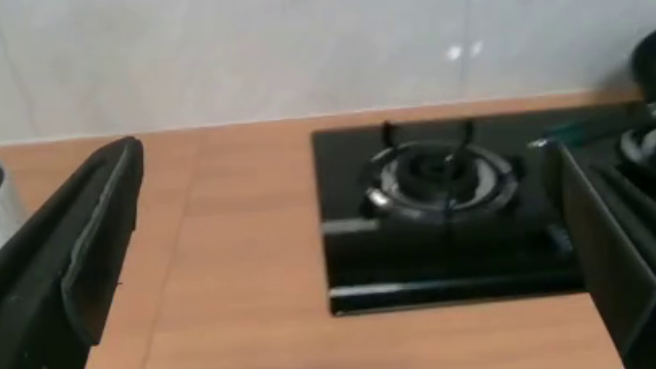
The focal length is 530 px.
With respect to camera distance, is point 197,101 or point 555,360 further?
point 197,101

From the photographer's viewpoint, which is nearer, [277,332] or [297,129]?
[277,332]

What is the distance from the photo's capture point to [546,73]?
3.199 ft

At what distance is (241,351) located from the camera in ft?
1.766

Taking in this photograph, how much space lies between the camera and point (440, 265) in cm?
62.2

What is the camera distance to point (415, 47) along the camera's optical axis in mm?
920

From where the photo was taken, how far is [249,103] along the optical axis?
37.47 inches

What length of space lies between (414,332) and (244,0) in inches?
22.76

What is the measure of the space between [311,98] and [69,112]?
1.433 feet

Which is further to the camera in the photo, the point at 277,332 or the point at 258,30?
the point at 258,30

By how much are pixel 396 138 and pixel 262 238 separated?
0.946ft

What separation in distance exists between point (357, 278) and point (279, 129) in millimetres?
385

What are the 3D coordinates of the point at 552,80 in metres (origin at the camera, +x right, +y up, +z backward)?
(0.411, 0.192, -0.985)

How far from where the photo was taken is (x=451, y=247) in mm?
646

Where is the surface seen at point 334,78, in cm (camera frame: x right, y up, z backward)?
(1.1, 18.8, -93.9)

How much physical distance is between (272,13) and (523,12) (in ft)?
1.383

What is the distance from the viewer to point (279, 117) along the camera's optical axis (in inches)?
37.83

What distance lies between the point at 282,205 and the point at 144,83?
0.375m

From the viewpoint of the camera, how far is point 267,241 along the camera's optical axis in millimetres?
675

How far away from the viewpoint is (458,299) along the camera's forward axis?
0.584 m

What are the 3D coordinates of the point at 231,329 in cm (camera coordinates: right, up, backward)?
(-10.1, -15.2, -56.3)
